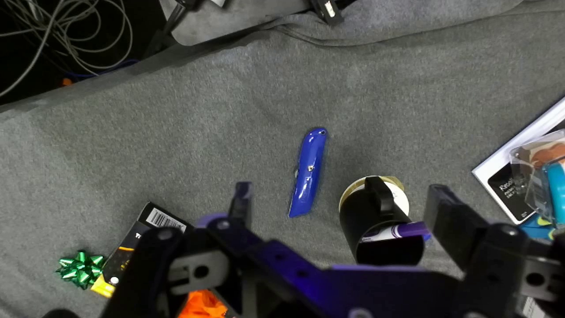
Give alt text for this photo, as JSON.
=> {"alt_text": "View past a dark gripper of assorted items on grey cloth, with a tangle of cables in a corner."}
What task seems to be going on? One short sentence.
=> A gripper seems to be reaching over a cloth-covered surface to pick up an item.
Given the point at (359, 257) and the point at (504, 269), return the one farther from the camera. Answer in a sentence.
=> Depth comparison of the point at (359, 257) and the point at (504, 269): the farther is the point at (359, 257).
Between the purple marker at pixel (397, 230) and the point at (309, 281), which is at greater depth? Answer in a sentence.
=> Of the purple marker at pixel (397, 230) and the point at (309, 281), the one farther from the camera is the purple marker at pixel (397, 230).
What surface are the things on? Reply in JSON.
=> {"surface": "grey cloth"}
